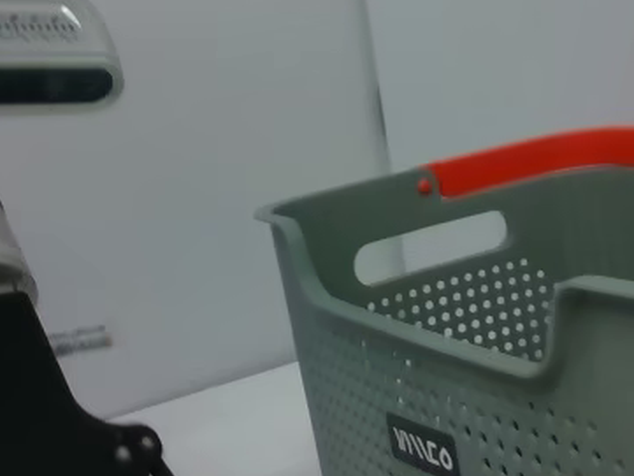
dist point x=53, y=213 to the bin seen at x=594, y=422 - 60.3 cm
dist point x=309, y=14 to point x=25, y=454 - 58.3 cm
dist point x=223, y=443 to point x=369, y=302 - 22.1 cm
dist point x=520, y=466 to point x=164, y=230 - 55.5 cm
